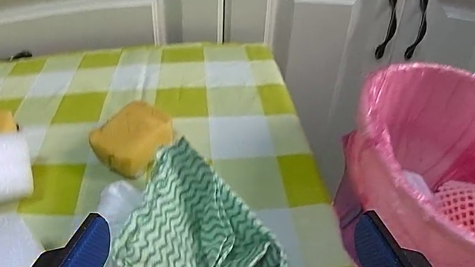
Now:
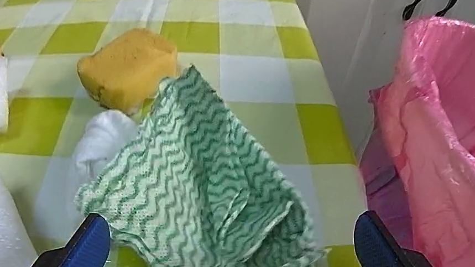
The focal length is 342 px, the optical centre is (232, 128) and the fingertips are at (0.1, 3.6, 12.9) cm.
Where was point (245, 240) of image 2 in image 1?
out of view
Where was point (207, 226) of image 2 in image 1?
[202, 266]
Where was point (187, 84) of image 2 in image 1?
[179, 151]
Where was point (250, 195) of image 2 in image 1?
[236, 239]
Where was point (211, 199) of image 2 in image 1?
[204, 244]
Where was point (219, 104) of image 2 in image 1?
[206, 168]
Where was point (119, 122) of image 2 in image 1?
[125, 191]
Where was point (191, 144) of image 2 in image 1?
[184, 200]
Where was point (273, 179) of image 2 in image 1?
[253, 226]
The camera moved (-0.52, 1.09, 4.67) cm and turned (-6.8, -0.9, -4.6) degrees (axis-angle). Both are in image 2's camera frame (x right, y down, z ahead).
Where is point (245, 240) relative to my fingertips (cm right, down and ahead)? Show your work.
Match in image 1: out of view, so can't triangulate
Depth by eye ≈ 14.8 cm
Right of the camera ≈ 0.6 cm
Down from the camera ≈ 5.0 cm
Offset = (right, down, depth) - fingertips = (0.6, 5.0, 14.8) - (0.1, 3.6, 12.9) = (0.5, 1.4, 1.9) cm
Would closing now pinch that exact spot? no
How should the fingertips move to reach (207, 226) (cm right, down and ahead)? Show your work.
Match in image 1: (202, 266)
Lens distortion: small
Corrected for the turn = (202, 266) rotated by (6.8, 0.9, 4.6) degrees = (200, 218)
Parallax in y = 218 - 226 = -8 px, too small to triangulate
Depth by eye ≈ 15.4 cm
Right of the camera ≈ -1.2 cm
Down from the camera ≈ 4.6 cm
Offset = (right, down, depth) - fingertips = (-1.2, 4.6, 15.4) - (0.1, 3.6, 12.9) = (-1.3, 1.0, 2.5) cm
Would closing now pinch that exact spot? no
